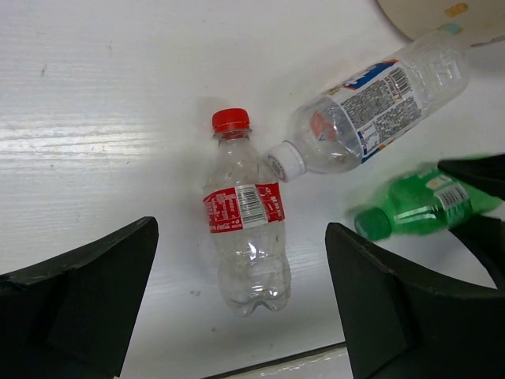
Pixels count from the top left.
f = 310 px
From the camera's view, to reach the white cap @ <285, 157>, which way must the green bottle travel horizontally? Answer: left
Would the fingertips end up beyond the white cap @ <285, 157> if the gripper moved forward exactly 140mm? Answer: yes
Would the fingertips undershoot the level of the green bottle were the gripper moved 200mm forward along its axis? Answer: no
